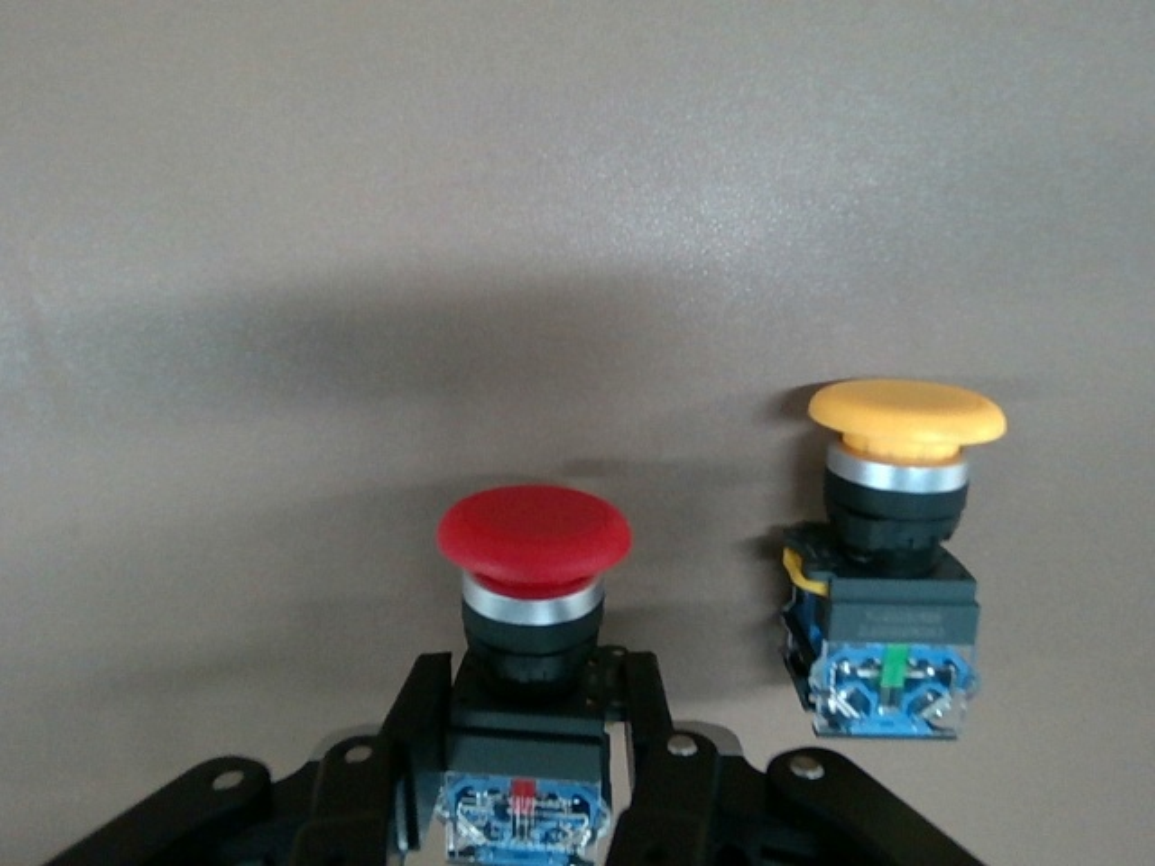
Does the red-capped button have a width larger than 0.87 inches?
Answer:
yes
